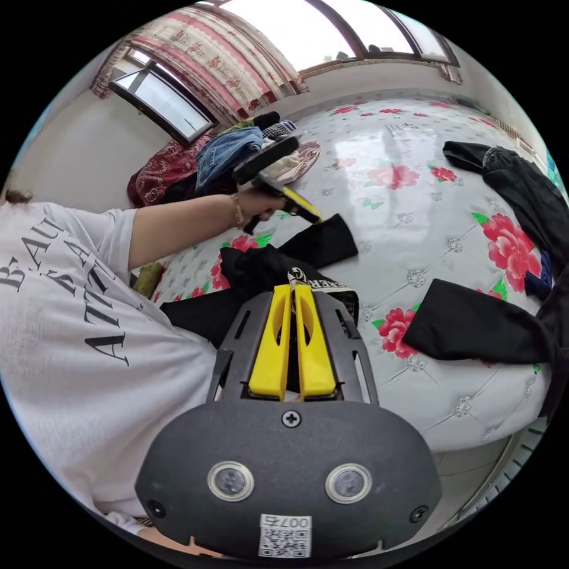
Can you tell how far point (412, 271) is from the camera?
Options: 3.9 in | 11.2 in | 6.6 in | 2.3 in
11.2 in
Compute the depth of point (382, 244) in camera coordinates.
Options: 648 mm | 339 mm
339 mm
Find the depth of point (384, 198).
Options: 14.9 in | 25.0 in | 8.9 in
14.9 in
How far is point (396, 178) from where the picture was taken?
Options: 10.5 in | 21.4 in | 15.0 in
15.0 in
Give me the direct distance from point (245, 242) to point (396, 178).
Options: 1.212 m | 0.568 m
0.568 m
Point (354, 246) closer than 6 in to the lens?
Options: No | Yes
No
